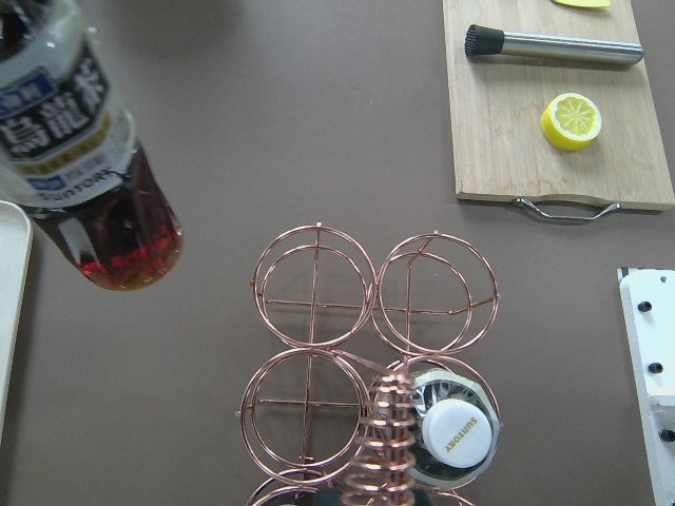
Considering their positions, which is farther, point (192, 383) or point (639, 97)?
point (639, 97)

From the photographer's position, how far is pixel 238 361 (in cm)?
44.2

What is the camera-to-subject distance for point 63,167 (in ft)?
0.673

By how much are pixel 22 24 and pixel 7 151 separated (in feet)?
0.170

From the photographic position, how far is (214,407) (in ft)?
1.405

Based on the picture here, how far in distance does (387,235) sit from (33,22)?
1.201 feet

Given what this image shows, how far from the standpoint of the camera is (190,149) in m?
0.500

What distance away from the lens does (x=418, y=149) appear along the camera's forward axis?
527 mm

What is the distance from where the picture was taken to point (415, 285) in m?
0.481

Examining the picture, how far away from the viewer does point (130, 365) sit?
43.1 centimetres

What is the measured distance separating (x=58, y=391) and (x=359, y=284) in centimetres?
28.0

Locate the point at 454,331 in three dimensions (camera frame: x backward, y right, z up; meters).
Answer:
(-0.471, 0.111, -0.073)

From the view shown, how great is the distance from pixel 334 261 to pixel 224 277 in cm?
10.7

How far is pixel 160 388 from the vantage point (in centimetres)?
42.8

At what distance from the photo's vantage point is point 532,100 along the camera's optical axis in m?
0.546

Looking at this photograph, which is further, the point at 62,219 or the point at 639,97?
the point at 639,97

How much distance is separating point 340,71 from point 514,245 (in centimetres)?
26.8

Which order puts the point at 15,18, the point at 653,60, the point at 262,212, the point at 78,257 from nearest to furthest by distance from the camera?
the point at 15,18, the point at 78,257, the point at 262,212, the point at 653,60

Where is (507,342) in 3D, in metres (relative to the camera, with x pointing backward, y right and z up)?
(-0.474, 0.164, -0.083)

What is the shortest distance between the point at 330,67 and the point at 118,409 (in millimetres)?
406

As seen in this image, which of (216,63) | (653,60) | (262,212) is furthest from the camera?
(653,60)

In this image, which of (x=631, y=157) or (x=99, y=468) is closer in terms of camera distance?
(x=99, y=468)

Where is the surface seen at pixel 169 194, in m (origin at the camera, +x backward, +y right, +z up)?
(-0.482, -0.166, 0.060)
